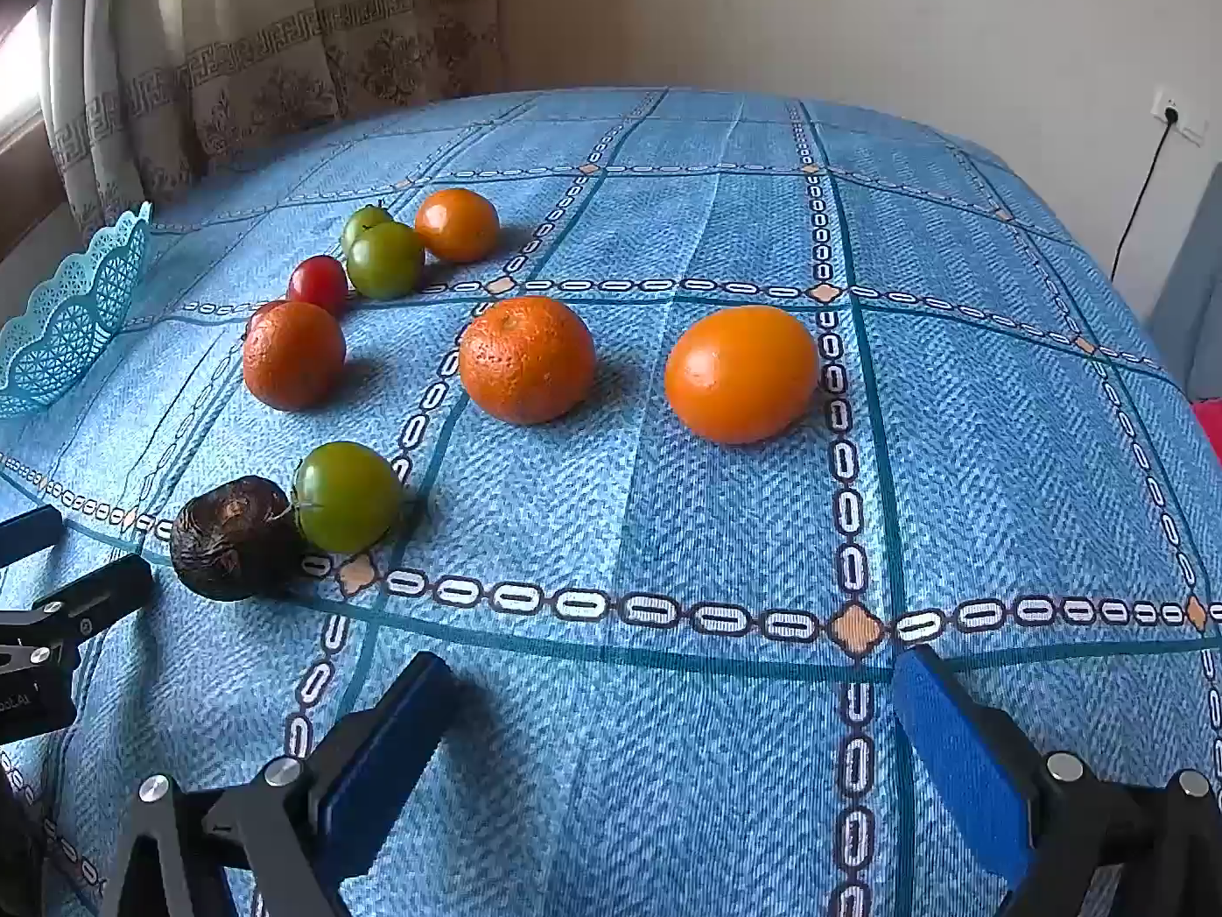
Going by the picture, should the dark wrinkled fruit @ (237,542) be shifted right or left to make it more off-centre?
=> left
Approaching the dark wrinkled fruit @ (237,542) to sweep it over to the largest orange @ (743,372): come at it from the right or left, in camera terms?
=> left
If the image were flipped top to bottom before planning, on which side, right or left, would the green tomato @ (344,483) appear?
=> left
For a loop over y counting up from 0 in top-left-origin pixel coordinates, which is reached first, the largest orange @ (743,372) or the dark wrinkled fruit @ (237,542)?
=> the largest orange
Suppose a fan blew on the green tomato @ (344,483) from the side that faces away from the centre of the picture. Which way would it get pushed, right or left?
=> right
